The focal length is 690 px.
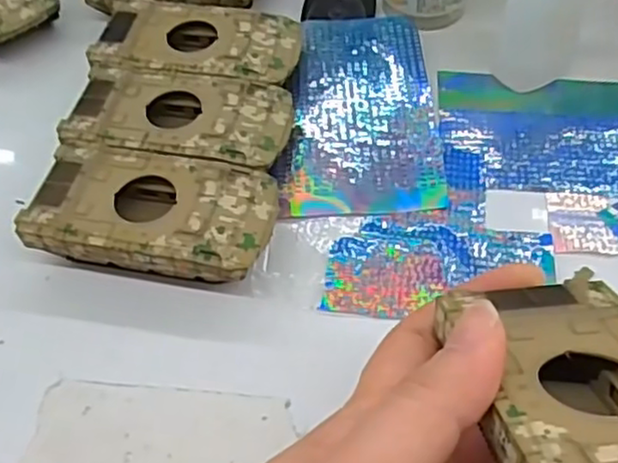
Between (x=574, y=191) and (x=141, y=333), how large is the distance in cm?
19.5

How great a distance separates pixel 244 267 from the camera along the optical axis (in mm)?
265

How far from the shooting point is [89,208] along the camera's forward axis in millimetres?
281

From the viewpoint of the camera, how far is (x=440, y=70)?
0.353 meters

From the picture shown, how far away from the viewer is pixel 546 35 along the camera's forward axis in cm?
33.3

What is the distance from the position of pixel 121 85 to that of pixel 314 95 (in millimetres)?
90

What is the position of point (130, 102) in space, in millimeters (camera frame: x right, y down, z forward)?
(-81, -58, 317)

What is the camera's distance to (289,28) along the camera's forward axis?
34.6cm

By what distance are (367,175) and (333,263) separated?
0.163 ft

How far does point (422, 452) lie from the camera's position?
14.2 centimetres

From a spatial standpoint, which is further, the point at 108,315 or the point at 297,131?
the point at 297,131

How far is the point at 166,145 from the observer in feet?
0.980

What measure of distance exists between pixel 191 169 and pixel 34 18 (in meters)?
0.149

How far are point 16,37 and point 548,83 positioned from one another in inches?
10.92

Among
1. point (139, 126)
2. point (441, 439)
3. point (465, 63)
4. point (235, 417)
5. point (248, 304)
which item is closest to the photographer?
point (441, 439)

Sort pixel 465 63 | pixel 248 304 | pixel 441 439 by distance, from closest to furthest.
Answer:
1. pixel 441 439
2. pixel 248 304
3. pixel 465 63

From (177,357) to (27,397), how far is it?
0.055 m

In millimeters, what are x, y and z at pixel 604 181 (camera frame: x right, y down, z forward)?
(133, -23, 304)

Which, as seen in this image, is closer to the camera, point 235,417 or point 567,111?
point 235,417

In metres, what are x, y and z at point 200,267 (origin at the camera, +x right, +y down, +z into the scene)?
(-0.041, 0.014, 0.266)

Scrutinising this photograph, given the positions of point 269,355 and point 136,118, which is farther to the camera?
point 136,118

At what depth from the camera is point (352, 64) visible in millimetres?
347

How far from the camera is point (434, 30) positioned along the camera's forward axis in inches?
14.67
